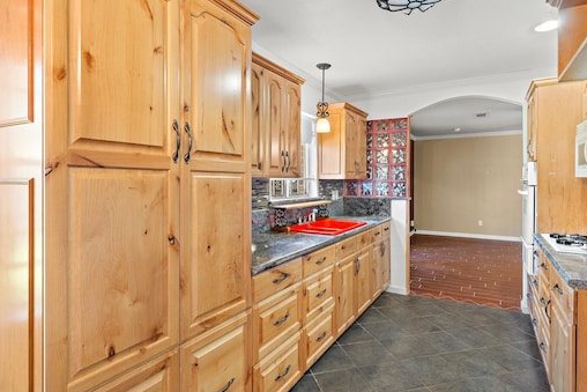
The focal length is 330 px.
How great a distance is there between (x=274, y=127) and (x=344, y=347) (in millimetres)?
1927

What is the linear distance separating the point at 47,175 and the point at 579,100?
3.42 meters

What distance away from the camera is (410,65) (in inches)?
136

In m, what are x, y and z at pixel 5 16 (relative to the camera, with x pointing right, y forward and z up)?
(-0.92, 1.06, 0.57)

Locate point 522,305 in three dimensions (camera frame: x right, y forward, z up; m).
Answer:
(2.44, 3.56, -1.16)

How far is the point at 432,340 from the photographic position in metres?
3.00

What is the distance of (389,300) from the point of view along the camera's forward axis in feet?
13.2

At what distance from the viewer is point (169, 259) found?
1.31m

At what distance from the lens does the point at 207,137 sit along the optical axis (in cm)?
146

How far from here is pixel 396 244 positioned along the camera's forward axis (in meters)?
4.28

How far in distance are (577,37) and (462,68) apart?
7.17 feet

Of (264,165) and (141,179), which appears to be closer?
(141,179)

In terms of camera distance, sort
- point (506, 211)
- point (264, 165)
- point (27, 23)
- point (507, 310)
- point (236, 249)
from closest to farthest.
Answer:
point (27, 23)
point (236, 249)
point (264, 165)
point (507, 310)
point (506, 211)

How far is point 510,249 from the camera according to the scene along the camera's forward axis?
6.82 meters

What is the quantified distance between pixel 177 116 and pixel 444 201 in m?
8.33

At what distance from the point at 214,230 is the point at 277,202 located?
69.0 inches

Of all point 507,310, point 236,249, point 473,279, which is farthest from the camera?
point 473,279

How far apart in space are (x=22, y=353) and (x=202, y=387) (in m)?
0.71

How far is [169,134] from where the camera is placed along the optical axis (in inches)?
50.6

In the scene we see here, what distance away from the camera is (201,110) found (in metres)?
1.43

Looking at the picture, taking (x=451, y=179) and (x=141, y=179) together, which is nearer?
(x=141, y=179)

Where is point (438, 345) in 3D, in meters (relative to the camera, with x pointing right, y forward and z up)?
(1.25, 2.91, -1.28)

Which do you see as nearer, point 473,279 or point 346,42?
point 346,42
